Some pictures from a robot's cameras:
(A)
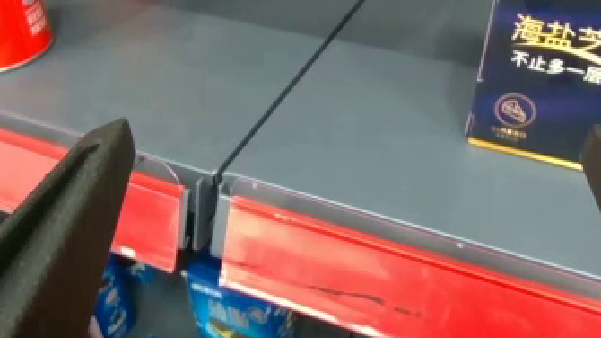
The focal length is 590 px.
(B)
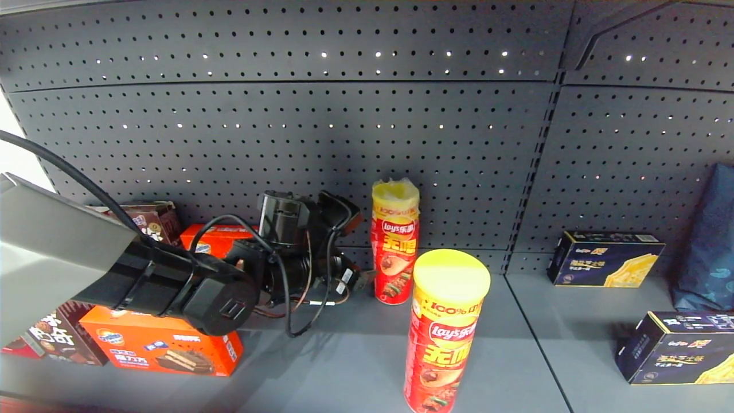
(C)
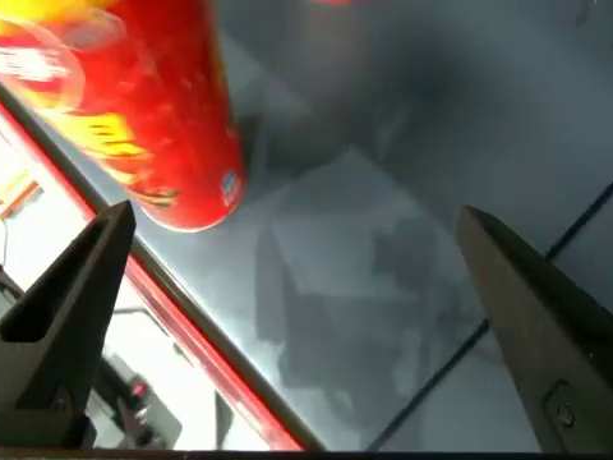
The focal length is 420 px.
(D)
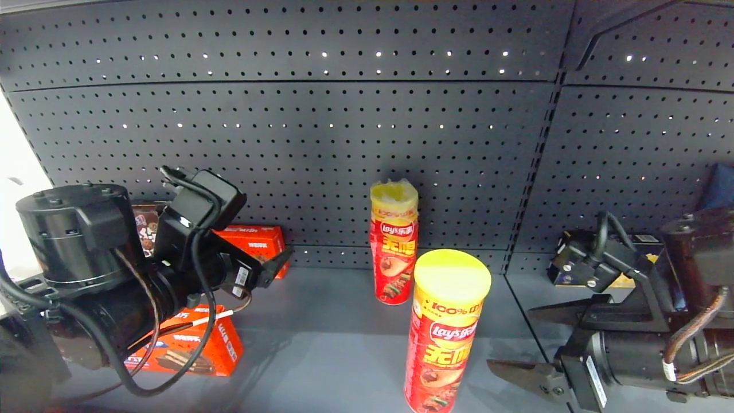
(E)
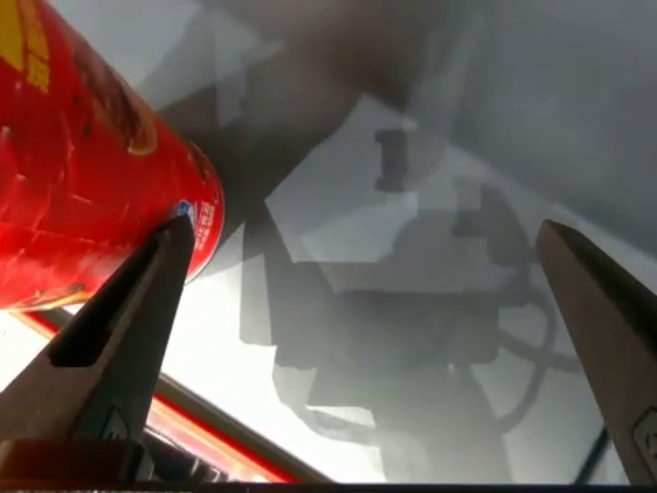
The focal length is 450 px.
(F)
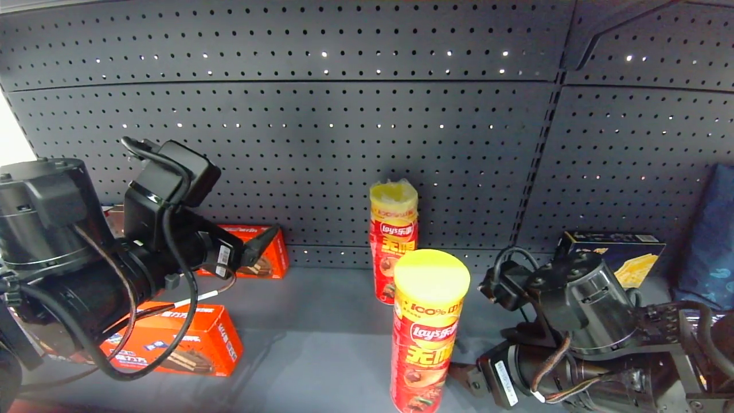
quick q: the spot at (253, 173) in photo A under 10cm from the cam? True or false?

False.

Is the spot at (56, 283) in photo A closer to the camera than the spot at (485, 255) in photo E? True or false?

True.

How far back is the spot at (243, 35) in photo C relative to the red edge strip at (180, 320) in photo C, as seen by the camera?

5.7cm.

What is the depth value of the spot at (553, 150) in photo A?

25.7cm.

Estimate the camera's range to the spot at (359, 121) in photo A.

29.1cm.

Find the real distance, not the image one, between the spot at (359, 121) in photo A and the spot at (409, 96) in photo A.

3.7cm.

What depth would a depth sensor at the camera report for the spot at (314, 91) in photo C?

29.1cm.

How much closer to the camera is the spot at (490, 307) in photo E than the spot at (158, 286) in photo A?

50.0cm.

